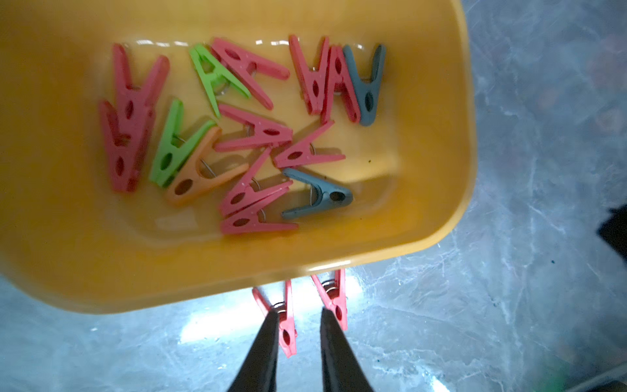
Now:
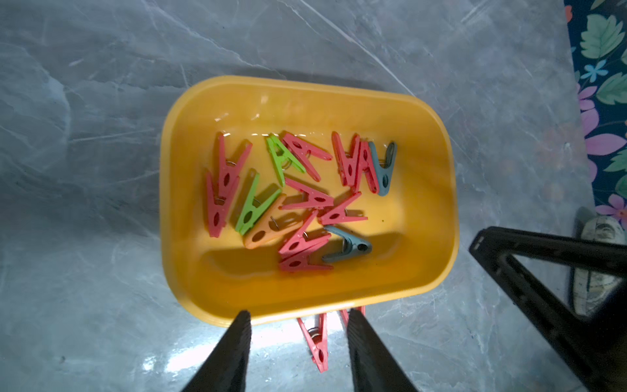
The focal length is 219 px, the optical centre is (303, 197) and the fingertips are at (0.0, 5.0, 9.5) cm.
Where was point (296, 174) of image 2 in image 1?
[238, 101]
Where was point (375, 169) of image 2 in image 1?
[353, 85]
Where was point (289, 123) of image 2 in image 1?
[220, 25]
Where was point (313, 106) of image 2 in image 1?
out of view
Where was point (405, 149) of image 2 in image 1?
[398, 54]
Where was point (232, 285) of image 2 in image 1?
[152, 253]
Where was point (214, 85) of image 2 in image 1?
out of view
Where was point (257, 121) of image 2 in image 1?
[171, 24]
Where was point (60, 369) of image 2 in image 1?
out of view
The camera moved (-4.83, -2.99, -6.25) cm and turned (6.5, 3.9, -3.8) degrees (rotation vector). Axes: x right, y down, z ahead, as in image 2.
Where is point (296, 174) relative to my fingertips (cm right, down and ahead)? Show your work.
Same point in image 1: (238, 101)
Lens distortion: small
With the camera's turn undone = (238, 101) rotated by (-6.5, -3.9, 3.8) degrees = (230, 123)
Shift in x = 230 - 296 = -66 px
Pixels from centre = 230 - 303 = -73 px
Depth = (focal length * move right - pixels from centre * move ahead) / shift = (219 * (-4.83) - (-73) * (-6.25)) / (-66) = (-1057.77 - 456.25) / (-66) = -1514.02 / (-66) = 22.9 cm
Right of the camera: about -0.8 cm
Down from the camera: about -2.2 cm
From the fingertips = (right, down, depth) - fingertips = (-0.8, -2.2, 22.9) - (0.0, 5.0, 9.5) = (-0.8, -7.2, 13.4) cm
Is that point where the fingertips would close? no
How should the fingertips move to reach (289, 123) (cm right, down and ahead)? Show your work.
Same point in image 1: (220, 25)
Lens distortion: small
With the camera's turn undone = (220, 25) rotated by (-6.5, -3.9, 3.8) degrees = (220, 53)
Shift in y = 53 - 123 = -70 px
Pixels from centre = 53 - 197 = -144 px
Depth = (focal length * move down - pixels from centre * move ahead) / shift = (219 * (-2.99) - (-144) * (-6.25)) / (-70) = (-654.81 - 900) / (-70) = -1554.81 / (-70) = 22.2 cm
Right of the camera: about -1.5 cm
Down from the camera: about -7.0 cm
From the fingertips = (right, down, depth) - fingertips = (-1.5, -7.0, 22.2) - (0.0, 5.0, 9.5) = (-1.5, -12.0, 12.7) cm
Is that point where the fingertips would close? no
